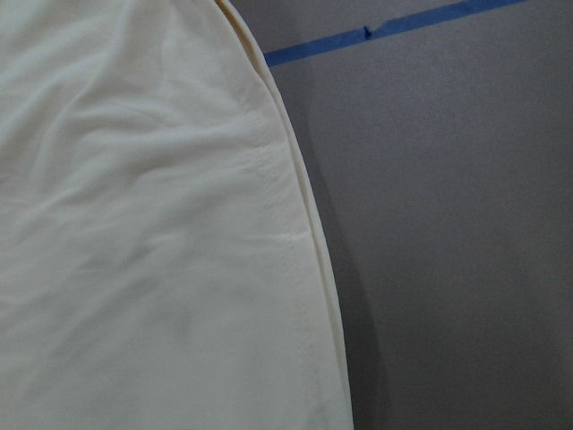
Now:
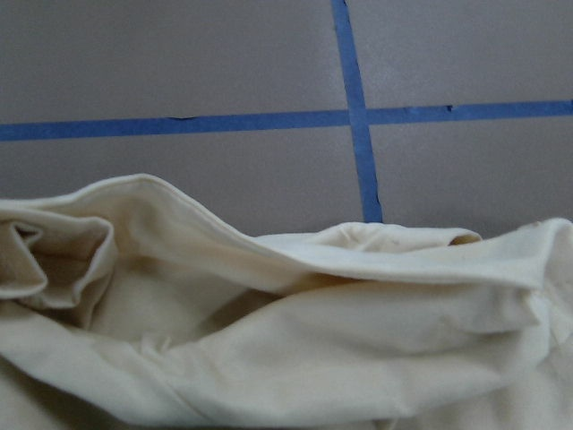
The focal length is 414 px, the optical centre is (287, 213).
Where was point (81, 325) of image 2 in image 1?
out of view
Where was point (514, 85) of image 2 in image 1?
[308, 25]
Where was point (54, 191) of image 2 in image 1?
out of view
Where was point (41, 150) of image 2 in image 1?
out of view
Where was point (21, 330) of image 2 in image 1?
out of view
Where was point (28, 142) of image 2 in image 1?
out of view
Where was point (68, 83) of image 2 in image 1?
out of view
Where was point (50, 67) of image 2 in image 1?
out of view
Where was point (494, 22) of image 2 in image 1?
out of view
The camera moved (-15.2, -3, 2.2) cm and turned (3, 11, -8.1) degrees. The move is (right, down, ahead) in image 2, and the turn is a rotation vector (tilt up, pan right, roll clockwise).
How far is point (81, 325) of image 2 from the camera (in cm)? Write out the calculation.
Match in image 1: out of view, so can't triangulate
Depth by eye ≈ 18.9 cm
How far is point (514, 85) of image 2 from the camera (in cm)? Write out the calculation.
Match in image 1: (308, 25)
Lens distortion: small
With the camera's turn undone = (308, 25) rotated by (-3, -11, 8.1) degrees = (253, 49)
Parallax in x = 253 − 514 = -261 px
Pixels from centre = 253 − 287 = -34 px
Depth = (focal length × move right − pixels from centre × move ahead) ÷ parallax = (414 × (-15.2) − (-34) × 2.2) ÷ (-261) = (-6292.8 − (-74.8)) ÷ (-261) = -6218 ÷ (-261) = 23.8 cm
